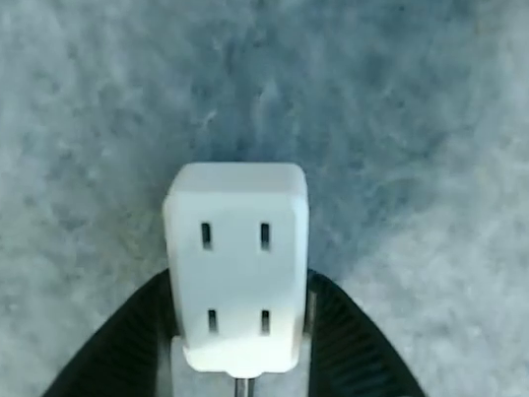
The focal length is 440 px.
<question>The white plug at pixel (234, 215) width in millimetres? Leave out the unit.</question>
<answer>30</answer>
